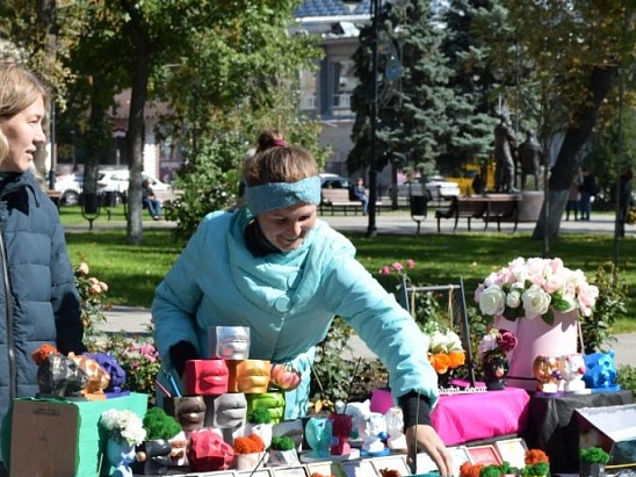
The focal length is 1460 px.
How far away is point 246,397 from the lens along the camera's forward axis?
4.47 m

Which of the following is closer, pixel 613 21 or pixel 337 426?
pixel 337 426

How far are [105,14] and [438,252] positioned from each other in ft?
30.1

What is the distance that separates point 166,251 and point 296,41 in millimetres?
17763

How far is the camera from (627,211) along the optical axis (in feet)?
126

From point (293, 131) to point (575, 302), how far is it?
43.8m

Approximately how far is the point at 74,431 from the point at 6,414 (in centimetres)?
32

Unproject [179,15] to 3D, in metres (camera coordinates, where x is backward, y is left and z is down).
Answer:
(-32.00, 3.04, -4.88)

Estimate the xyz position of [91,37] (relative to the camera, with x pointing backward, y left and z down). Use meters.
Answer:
(-35.02, 5.44, -4.81)

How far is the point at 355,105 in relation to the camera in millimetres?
73107

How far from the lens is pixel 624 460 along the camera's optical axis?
4.98 metres

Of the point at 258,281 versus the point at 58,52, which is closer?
the point at 258,281

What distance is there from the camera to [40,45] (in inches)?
1055

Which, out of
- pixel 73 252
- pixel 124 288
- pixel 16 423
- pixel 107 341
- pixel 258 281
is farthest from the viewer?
pixel 73 252

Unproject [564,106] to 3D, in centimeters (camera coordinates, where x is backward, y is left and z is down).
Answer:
(-3178, -534, -286)

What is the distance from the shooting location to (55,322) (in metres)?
4.55

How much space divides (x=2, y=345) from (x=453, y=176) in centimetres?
7247

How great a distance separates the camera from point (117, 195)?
62.3 metres

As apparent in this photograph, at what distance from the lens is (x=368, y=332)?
15.2 ft

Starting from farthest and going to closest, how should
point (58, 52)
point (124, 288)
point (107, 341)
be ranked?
point (58, 52) > point (124, 288) > point (107, 341)

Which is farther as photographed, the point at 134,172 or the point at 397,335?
the point at 134,172

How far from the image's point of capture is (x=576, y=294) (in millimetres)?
6017

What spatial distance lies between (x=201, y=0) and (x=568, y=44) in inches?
315
